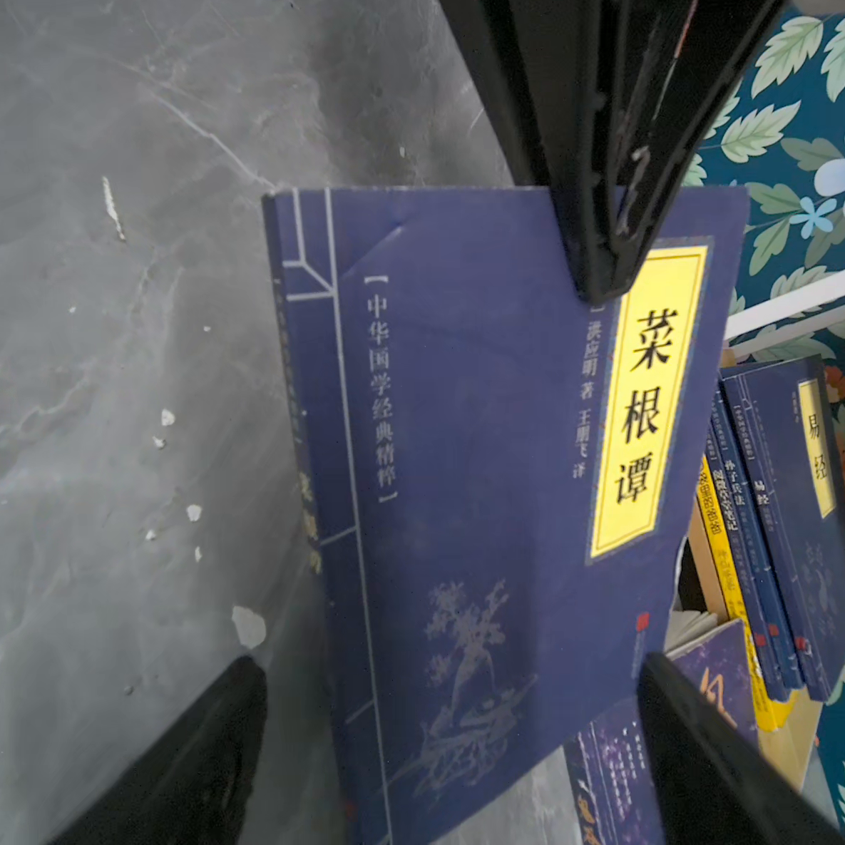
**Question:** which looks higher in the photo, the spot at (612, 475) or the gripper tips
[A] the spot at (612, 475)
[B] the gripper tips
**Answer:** A

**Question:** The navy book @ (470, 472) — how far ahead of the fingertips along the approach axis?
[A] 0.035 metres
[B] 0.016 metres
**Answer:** A

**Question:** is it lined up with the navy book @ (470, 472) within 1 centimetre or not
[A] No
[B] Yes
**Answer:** A

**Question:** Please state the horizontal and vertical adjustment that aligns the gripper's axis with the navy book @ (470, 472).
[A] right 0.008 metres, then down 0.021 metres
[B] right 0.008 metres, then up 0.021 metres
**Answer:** B

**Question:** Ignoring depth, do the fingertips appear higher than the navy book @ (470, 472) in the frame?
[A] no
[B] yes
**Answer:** A

